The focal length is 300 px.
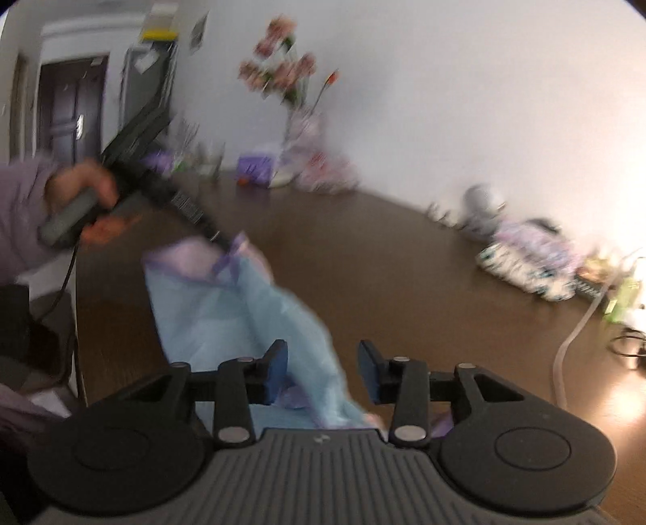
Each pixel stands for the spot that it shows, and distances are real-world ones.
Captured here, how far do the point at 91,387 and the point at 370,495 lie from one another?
0.823 ft

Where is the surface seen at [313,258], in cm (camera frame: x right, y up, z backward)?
(-1.4, 2.5, -43.9)

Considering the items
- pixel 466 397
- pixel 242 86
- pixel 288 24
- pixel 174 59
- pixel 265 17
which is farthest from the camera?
pixel 174 59

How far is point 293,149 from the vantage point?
905 mm

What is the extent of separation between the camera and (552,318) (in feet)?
1.21

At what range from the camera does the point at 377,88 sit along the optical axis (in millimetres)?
793

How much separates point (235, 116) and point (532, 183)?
1577 mm

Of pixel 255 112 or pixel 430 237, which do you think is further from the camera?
pixel 255 112

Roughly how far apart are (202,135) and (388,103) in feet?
5.51

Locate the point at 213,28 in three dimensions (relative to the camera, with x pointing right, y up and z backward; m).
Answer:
(-0.827, 1.851, -1.592)

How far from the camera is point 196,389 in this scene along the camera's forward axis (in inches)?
3.25

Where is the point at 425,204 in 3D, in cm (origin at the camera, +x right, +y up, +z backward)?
(28.4, 19.6, -79.8)

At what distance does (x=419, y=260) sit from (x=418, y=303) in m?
0.14

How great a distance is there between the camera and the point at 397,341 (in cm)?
29.3

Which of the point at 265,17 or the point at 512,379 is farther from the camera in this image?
the point at 265,17

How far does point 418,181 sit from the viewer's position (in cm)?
79.6

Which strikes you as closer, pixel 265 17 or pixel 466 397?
pixel 466 397

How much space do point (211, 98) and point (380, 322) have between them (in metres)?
2.13

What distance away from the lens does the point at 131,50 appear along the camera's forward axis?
1996 millimetres

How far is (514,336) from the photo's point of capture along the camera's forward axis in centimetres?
32.1

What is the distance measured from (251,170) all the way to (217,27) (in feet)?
5.82

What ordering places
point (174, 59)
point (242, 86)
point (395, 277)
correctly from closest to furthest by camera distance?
point (395, 277)
point (242, 86)
point (174, 59)

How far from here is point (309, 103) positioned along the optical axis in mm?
945
